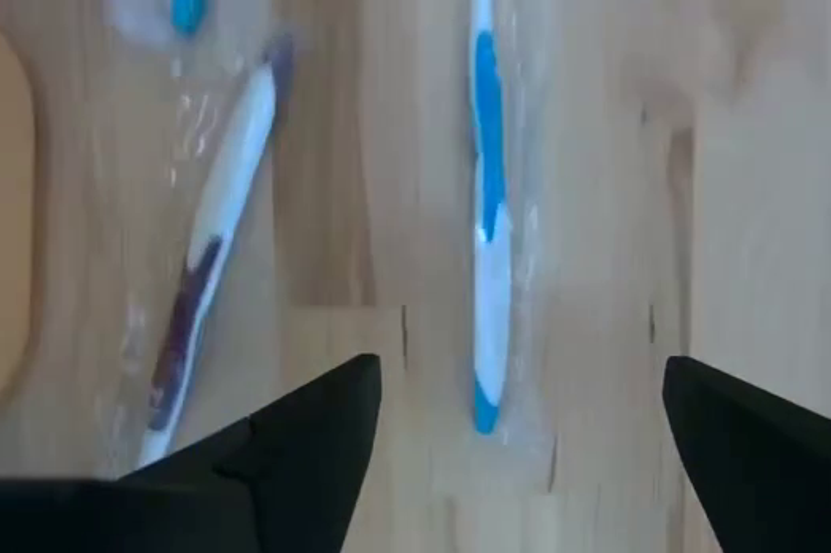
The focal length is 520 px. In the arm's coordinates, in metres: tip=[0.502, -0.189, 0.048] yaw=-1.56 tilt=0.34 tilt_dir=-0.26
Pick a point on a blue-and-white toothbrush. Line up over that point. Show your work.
Blue-and-white toothbrush: at (488, 253)
Where the gripper would land: (492, 343)
Error right in the picture ≈ -0.002 m
Error up in the picture ≈ 0.028 m
Picture right, in the arm's axes = (cos(yaw), sin(yaw)) = (cos(-1.56), sin(-1.56)) = (0.011, -1.000)
Picture up, in the arm's axes = (-sin(yaw), cos(yaw)) = (1.000, 0.011)
Move = error right * picture right + error up * picture up = -0.002 * (0.011, -1.000) + 0.028 * (1.000, 0.011) = (0.028, 0.002) m
Goal = tip + move = (0.502, -0.189) + (0.028, 0.002) = (0.530, -0.187) m
Length of the move = sqrt(0.028^2 + 0.002^2) = 0.028 m
Lined up to begin with (within 0.02 m)? 0.028 >= 0.02, so no
